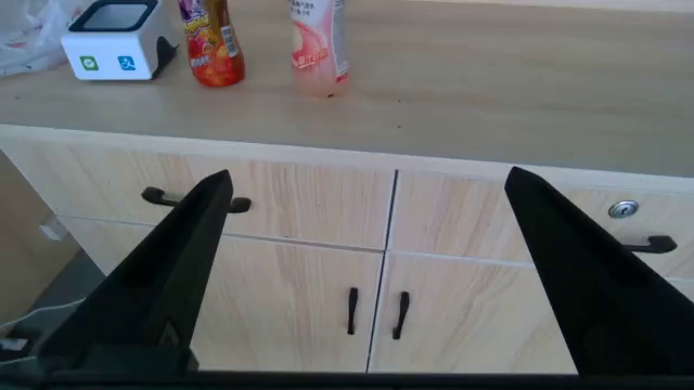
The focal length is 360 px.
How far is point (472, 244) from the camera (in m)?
0.403
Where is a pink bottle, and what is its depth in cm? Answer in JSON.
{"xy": [318, 46], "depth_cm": 36.6}
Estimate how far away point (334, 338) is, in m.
0.640
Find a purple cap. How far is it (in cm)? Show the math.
Pixel: (211, 43)
Edges: (187, 46), (235, 38)
Size in pixels = √((235 - 187)² + (46 - 38)²) = 49 px
Physical size ≈ 5.5 cm
Distance = focal length · physical size / size in pixels = 360 · 5.5 / 49 = 40.4 cm
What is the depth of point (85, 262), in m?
1.485
